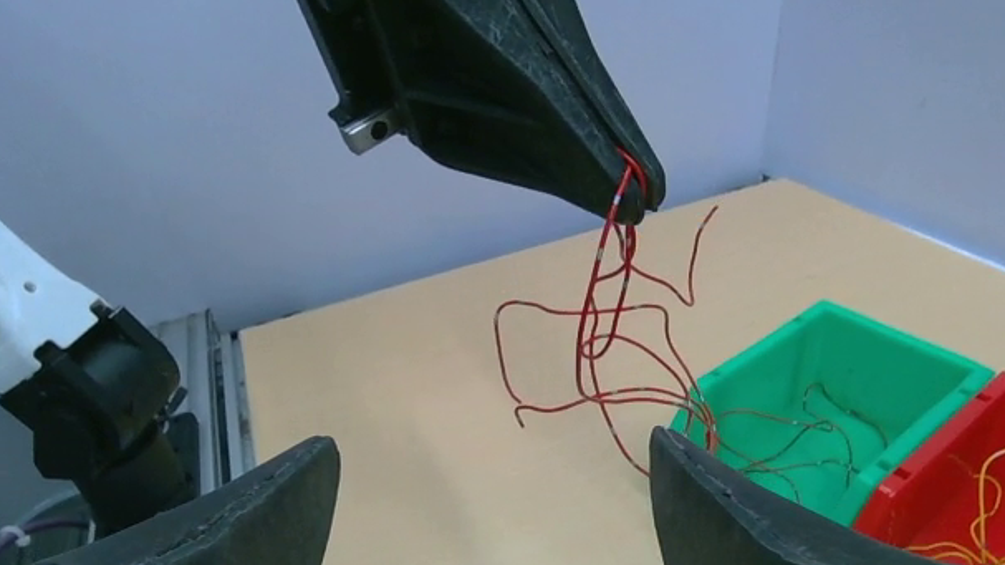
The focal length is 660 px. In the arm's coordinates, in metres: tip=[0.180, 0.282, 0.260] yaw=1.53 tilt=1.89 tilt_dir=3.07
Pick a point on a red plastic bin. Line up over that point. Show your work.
Red plastic bin: pixel (926, 506)
Spot straight below the gripper: below the picture
Gap right in the picture ≈ 0.223 m
Gap up in the picture ≈ 0.153 m
Picture right, in the arm's axes = (cos(yaw), sin(yaw)) = (cos(1.53), sin(1.53)) = (0.041, 0.999)
Picture up, in the arm's axes = (-sin(yaw), cos(yaw)) = (-0.999, 0.041)
Move = gap right × picture right + gap up × picture up = 0.223 × (0.041, 0.999) + 0.153 × (-0.999, 0.041) = (-0.144, 0.229) m
New position = tip + move = (0.180, 0.282) + (-0.144, 0.229) = (0.036, 0.511) m
Length of the move = √((-0.144)² + 0.229²) = 0.271 m
Lined up to begin with (within 0.02 m)? 0.271 ≥ 0.02, so no
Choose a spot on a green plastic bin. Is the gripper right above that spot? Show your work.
Green plastic bin: pixel (851, 391)
Spot straight below the gripper: below the picture
Gap right in the picture ≈ 0.234 m
Gap up in the picture ≈ 0.274 m
Picture right, in the arm's axes = (cos(yaw), sin(yaw)) = (cos(1.53), sin(1.53)) = (0.041, 0.999)
Picture up, in the arm's axes = (-sin(yaw), cos(yaw)) = (-0.999, 0.041)
Move = gap right × picture right + gap up × picture up = 0.234 × (0.041, 0.999) + 0.274 × (-0.999, 0.041) = (-0.264, 0.245) m
New position = tip + move = (0.180, 0.282) + (-0.264, 0.245) = (-0.084, 0.527) m
Length of the move = √((-0.264)² + 0.245²) = 0.360 m
Lined up (within 0.02 m)? 0.360 ≥ 0.02, so no
